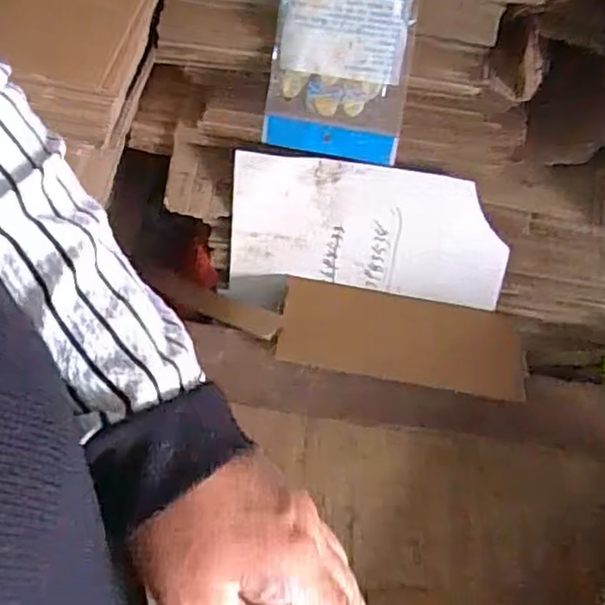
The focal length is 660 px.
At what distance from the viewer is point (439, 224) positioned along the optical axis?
733 millimetres

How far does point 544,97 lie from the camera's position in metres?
0.663

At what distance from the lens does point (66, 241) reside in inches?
11.46

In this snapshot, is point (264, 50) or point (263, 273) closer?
point (264, 50)

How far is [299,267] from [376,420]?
0.199m

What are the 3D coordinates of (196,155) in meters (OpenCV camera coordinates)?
(-0.127, -0.175, 0.761)

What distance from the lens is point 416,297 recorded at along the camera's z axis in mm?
792

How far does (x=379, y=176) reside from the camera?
2.334 ft

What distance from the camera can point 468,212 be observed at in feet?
2.352

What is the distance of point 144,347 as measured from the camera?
29.0 cm

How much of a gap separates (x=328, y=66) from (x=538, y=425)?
1.399 feet

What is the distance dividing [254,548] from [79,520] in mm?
68

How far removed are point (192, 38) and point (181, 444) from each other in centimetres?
51.1

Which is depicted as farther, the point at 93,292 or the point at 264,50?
the point at 264,50

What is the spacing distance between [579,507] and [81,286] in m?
0.576

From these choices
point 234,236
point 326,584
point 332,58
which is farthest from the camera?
point 234,236

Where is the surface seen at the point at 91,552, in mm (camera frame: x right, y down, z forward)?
(-78, 91, 251)

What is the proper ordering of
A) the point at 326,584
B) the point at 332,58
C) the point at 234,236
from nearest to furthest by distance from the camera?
1. the point at 326,584
2. the point at 332,58
3. the point at 234,236

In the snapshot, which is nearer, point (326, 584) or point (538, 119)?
point (326, 584)

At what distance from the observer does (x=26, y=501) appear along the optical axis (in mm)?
234

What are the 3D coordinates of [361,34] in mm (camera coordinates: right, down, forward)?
(56, -255, 600)

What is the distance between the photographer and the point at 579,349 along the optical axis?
79.6 centimetres

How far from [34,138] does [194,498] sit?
0.182m
